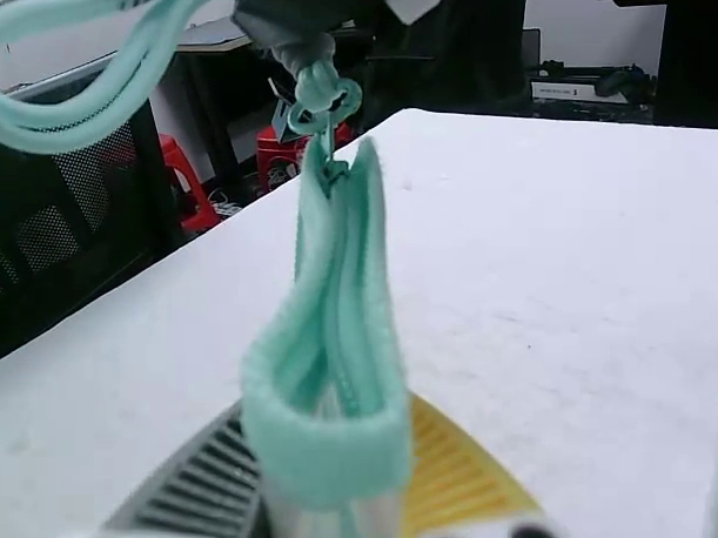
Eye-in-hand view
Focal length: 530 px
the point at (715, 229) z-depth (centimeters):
46.2
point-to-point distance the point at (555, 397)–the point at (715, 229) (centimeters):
25.1
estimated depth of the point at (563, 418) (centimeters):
32.3
